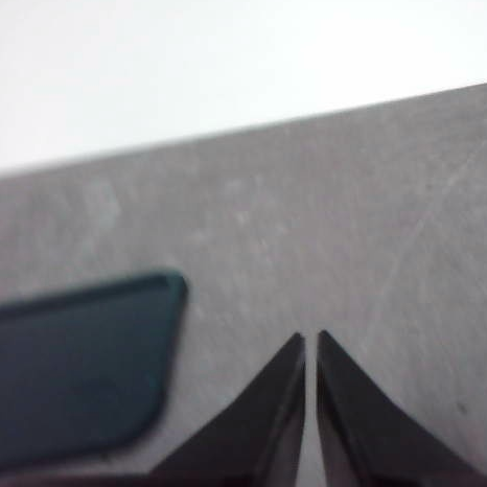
<question>For a student exercise: find the displacement, in the gripper frame, from the fingertips to the dark tray located at (60, 367). Give it in inches. Round it.</question>
<answer>7 to the left, 5 down and 7 forward</answer>
